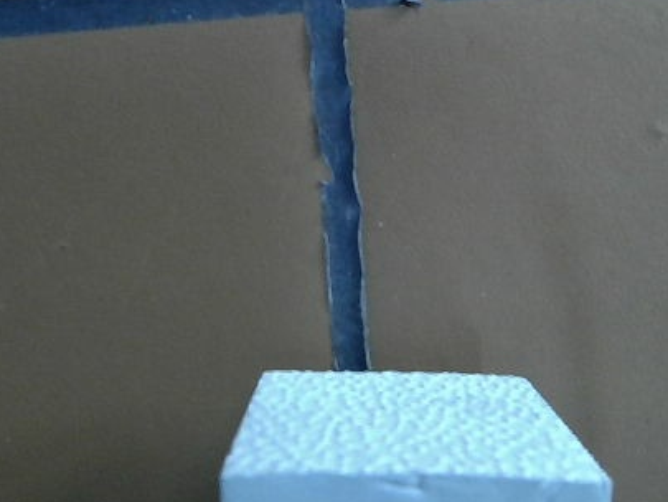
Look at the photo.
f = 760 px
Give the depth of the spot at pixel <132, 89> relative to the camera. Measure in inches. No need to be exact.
About 7 inches.
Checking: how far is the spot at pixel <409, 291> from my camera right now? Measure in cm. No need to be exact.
About 19 centimeters.
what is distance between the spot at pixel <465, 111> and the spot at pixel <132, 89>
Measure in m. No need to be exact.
About 0.08 meters.
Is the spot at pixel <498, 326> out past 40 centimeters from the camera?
Nope.
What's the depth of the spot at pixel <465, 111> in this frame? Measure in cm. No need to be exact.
About 18 centimeters.
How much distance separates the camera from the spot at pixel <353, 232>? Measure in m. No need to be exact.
About 0.19 meters.
